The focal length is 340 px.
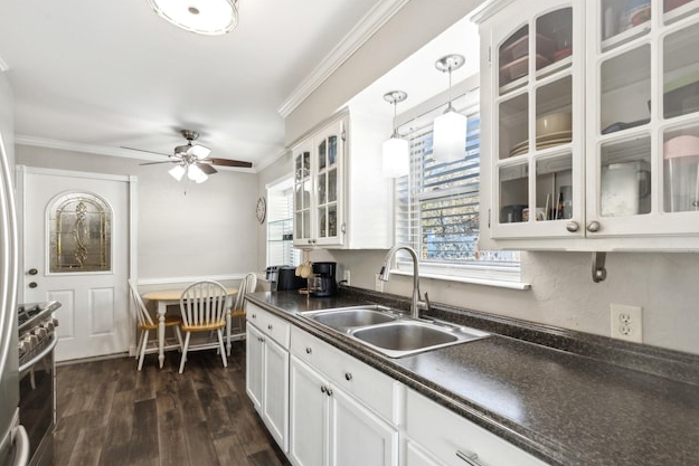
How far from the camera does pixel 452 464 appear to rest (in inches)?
35.1

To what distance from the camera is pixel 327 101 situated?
2.22 m

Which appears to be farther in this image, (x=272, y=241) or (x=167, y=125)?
(x=272, y=241)

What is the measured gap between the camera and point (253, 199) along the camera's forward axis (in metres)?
4.79

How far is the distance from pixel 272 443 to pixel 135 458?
805mm

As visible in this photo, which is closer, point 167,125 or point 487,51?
point 487,51

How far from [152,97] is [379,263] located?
214 cm

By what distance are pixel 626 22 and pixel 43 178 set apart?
15.7ft

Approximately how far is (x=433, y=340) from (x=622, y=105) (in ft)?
3.74

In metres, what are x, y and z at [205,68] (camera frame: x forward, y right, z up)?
(2.20, -0.94, 1.07)

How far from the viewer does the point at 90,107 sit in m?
2.78

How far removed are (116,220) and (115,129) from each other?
116 centimetres

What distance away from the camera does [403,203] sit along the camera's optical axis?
2223mm

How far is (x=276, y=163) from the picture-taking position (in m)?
4.17

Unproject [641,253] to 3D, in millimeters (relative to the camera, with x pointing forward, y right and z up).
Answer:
(1082, 927, -64)

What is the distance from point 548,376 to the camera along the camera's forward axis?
101cm

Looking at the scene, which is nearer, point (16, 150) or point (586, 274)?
point (586, 274)

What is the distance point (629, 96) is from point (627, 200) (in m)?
0.28

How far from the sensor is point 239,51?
2012 millimetres

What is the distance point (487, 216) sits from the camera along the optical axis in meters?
1.22

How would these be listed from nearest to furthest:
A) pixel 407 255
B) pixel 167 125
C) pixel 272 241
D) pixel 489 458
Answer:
pixel 489 458, pixel 407 255, pixel 167 125, pixel 272 241

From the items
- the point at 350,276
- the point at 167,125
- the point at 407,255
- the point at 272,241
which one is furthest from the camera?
the point at 272,241

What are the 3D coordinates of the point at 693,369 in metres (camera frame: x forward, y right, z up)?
(0.95, 0.97, -0.38)
